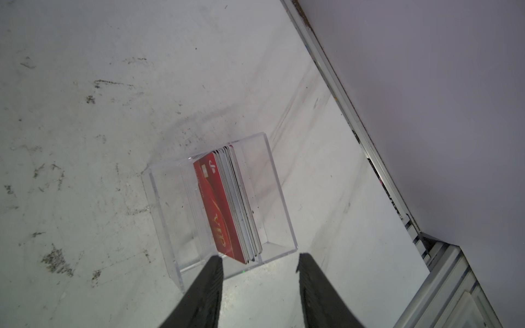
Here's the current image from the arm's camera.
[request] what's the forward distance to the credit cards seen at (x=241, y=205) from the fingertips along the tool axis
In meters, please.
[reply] Approx. 0.054 m.
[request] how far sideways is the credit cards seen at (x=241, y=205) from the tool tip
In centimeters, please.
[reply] For the credit cards seen at (x=241, y=205): 1.5 cm to the left.
